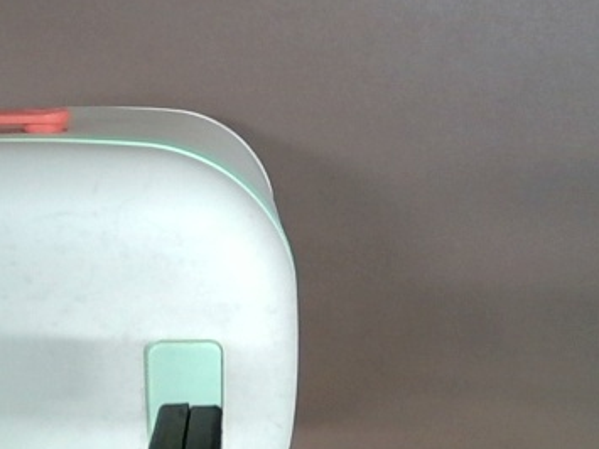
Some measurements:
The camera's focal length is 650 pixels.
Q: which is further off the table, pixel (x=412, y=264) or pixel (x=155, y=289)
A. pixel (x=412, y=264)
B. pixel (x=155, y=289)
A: B
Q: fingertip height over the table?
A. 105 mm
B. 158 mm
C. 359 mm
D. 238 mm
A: D
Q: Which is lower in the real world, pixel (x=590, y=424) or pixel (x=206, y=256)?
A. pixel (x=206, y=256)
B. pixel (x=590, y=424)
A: B
